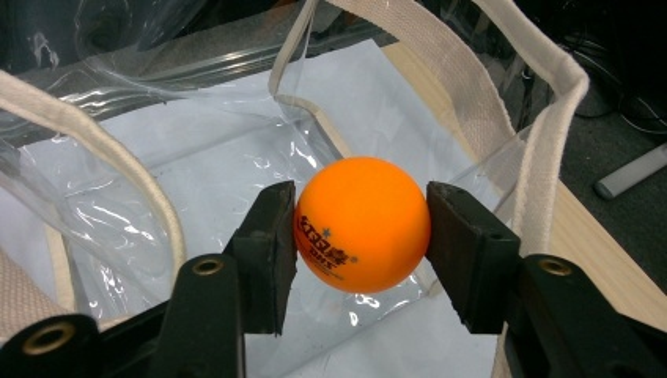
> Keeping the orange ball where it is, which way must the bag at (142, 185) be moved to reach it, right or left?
right
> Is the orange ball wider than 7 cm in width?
No
